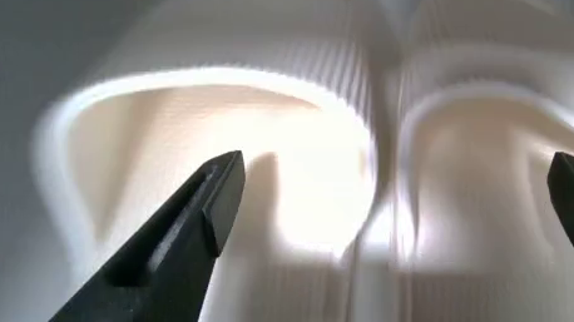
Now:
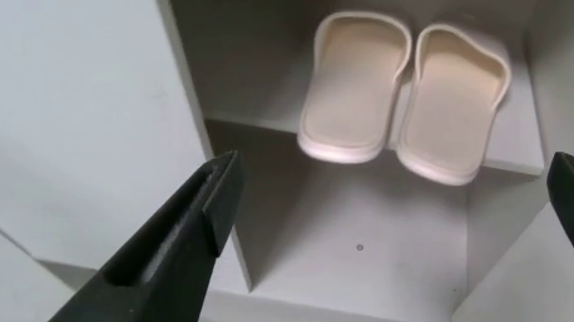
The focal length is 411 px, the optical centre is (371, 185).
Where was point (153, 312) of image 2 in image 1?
on the gripper
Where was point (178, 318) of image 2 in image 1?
on the gripper
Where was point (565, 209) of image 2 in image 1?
on the gripper
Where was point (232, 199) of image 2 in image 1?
on the gripper
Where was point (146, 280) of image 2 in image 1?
on the gripper
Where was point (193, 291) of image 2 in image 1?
on the gripper
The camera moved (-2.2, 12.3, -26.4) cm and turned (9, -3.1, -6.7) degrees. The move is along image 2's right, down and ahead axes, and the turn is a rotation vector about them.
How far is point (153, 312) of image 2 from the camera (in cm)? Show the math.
Same point in image 1: it moves with the camera, so can't triangulate
Estimated depth: about 7.5 cm
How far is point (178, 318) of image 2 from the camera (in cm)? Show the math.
Same point in image 1: it moves with the camera, so can't triangulate
Estimated depth: about 8.6 cm
